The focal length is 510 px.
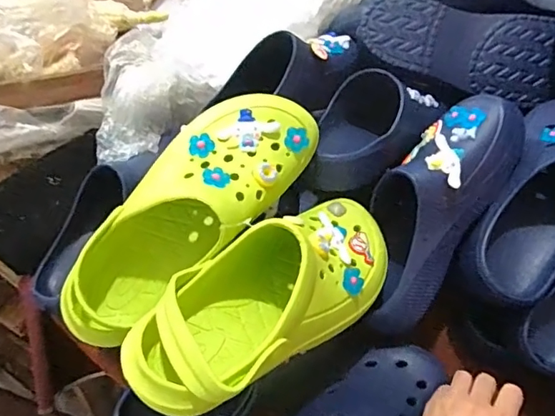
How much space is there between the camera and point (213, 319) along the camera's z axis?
0.447 meters

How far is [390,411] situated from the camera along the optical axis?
47.9 centimetres

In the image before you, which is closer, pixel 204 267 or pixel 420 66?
pixel 204 267

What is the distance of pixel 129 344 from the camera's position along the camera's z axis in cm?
38.4

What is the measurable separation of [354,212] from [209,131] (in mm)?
174

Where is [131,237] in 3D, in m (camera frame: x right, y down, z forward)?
(-0.143, 0.029, 0.499)

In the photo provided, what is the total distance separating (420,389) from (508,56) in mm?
421

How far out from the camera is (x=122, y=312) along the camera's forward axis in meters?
0.481

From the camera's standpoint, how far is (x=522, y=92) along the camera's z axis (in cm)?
64.7

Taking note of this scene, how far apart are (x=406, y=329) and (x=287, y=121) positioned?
246mm

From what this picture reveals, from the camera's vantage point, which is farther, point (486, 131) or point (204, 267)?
point (486, 131)

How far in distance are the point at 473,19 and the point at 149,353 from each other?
21.43 inches

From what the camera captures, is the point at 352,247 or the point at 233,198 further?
the point at 352,247

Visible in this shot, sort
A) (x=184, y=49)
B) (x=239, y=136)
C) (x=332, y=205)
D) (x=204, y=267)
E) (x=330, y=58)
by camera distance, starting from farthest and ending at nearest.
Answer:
(x=184, y=49) → (x=330, y=58) → (x=332, y=205) → (x=239, y=136) → (x=204, y=267)

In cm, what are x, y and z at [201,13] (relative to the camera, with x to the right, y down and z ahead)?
(-10.4, -26.4, 69.3)

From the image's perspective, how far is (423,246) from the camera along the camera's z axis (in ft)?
1.688

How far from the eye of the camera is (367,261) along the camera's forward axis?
49.7cm

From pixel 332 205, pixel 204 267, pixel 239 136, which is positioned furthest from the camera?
pixel 332 205

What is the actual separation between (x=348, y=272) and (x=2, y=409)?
0.609 metres

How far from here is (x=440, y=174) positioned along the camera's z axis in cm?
50.8

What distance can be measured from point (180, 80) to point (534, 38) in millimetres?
454

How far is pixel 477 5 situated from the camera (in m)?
0.686

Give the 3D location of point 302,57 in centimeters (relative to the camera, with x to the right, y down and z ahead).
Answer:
(3.0, -17.7, 59.7)
